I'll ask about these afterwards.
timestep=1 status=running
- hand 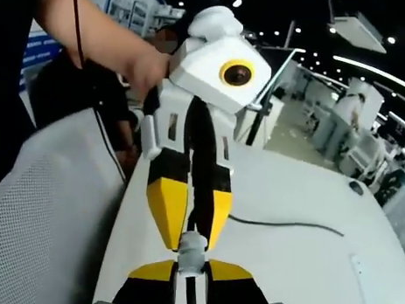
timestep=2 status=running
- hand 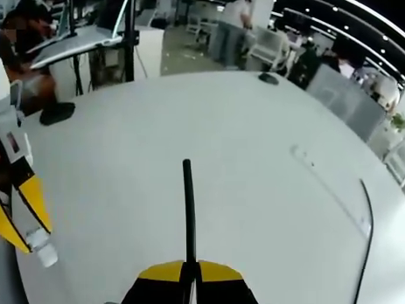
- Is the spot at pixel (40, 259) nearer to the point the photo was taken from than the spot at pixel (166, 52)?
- Yes.
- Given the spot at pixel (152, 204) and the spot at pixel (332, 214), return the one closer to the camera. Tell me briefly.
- The spot at pixel (152, 204), I think.
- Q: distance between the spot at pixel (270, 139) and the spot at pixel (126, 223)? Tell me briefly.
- roughly 362 millimetres
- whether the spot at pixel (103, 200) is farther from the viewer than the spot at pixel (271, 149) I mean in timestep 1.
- No.
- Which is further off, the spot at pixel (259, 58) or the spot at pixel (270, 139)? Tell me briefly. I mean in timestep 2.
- The spot at pixel (259, 58).
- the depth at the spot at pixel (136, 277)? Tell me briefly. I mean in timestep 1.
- Estimated at 69 millimetres.
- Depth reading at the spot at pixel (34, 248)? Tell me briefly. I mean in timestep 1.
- Close to 134 millimetres.
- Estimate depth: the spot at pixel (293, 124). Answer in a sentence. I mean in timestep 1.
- The camera is 4059 millimetres from the spot at pixel (293, 124).
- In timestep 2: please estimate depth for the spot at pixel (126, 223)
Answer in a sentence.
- That's 217 millimetres.
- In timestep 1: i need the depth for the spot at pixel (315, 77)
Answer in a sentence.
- Its depth is about 4293 millimetres.
